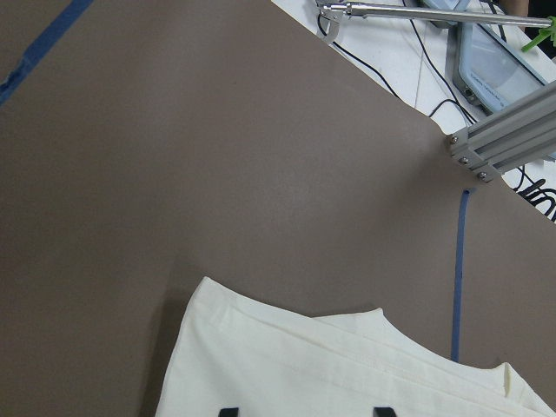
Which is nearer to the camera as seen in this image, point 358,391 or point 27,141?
point 27,141

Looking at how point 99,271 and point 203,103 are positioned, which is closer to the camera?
point 99,271

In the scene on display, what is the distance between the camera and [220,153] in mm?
302

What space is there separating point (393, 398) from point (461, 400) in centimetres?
8.1

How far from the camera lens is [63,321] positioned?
0.215m

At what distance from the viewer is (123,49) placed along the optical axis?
11.38 inches

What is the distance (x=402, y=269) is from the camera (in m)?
0.362

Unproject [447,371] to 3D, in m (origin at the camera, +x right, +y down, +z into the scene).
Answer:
(0.146, 0.139, 0.349)

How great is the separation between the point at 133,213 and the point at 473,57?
2.448 feet

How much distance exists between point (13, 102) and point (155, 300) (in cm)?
14.4

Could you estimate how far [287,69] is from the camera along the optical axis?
371 millimetres

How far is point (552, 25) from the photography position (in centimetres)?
92.5

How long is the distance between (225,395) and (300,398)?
54 mm

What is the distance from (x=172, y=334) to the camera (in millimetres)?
242

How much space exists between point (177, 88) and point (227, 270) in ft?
0.462

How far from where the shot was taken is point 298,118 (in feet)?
1.172

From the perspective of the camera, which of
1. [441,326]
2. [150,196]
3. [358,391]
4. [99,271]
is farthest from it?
[441,326]

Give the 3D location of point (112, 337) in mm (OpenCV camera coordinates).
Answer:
(-92, 70, 225)

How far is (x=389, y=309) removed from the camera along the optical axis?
1.109 ft

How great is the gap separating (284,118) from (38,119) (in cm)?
18.5

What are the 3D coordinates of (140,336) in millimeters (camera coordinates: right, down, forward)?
(-79, 72, 232)

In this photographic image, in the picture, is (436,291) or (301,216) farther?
(436,291)

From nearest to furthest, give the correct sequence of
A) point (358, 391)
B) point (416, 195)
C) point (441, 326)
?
point (358, 391), point (441, 326), point (416, 195)
